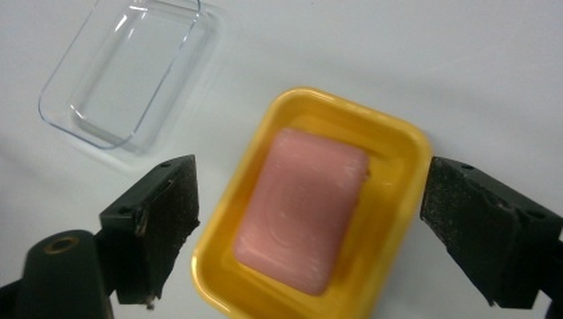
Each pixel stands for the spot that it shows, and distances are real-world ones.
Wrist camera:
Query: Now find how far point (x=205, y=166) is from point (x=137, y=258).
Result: 14.5 cm.
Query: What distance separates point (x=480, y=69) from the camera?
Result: 18.5 cm.
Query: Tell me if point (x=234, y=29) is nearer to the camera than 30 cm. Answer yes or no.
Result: Yes.
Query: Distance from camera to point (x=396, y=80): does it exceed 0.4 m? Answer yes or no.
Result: No.
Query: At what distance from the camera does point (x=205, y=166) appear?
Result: 20.8 cm.
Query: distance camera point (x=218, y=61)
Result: 22.7 cm.
